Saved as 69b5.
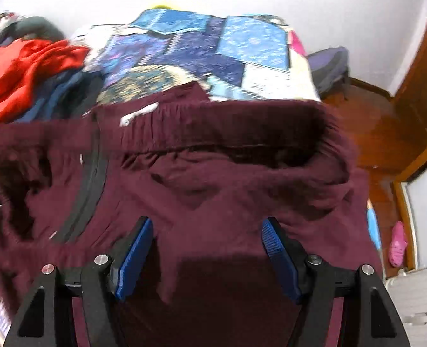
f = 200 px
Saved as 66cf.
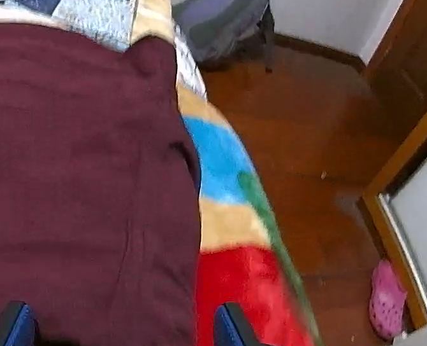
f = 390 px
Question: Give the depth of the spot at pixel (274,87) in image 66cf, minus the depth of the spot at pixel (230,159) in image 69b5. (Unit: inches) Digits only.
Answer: 56.1

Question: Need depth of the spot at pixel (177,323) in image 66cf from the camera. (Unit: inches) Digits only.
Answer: 6.0

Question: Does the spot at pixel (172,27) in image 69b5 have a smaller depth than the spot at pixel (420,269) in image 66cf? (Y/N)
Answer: Y.

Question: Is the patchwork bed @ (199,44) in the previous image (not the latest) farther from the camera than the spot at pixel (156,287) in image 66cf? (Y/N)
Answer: Y.

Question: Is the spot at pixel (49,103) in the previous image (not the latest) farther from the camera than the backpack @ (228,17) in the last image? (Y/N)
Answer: N.

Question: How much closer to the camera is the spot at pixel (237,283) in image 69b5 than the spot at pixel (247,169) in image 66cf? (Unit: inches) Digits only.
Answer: 9.9

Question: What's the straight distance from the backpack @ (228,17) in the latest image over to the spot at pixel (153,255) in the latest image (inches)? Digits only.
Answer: 53.8

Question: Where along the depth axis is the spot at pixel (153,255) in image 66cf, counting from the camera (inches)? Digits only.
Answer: 6.8

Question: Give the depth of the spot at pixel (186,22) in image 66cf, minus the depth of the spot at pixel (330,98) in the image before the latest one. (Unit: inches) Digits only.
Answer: 10.2

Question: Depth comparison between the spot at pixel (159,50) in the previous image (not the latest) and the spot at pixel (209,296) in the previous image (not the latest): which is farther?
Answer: spot at pixel (159,50) in the previous image (not the latest)

